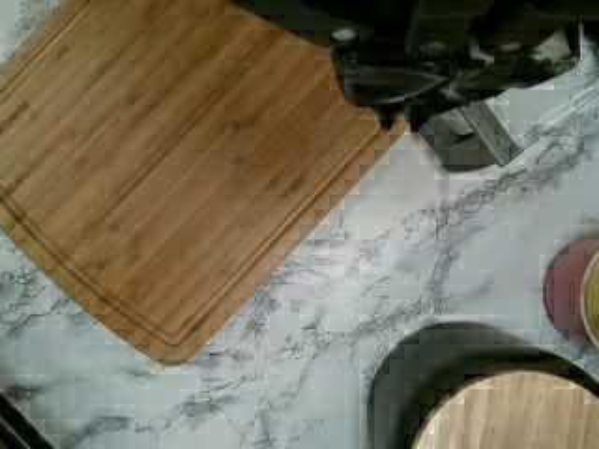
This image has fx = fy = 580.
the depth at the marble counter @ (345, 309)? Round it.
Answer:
Approx. 51 cm.
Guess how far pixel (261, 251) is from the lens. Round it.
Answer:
Approx. 50 cm.
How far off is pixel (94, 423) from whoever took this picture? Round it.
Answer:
Approx. 50 cm.
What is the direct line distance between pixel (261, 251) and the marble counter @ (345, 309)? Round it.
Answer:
Approx. 9 cm.
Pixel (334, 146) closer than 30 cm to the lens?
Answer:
No.
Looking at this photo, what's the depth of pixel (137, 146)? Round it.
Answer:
Approx. 50 cm.
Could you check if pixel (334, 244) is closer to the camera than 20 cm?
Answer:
No.
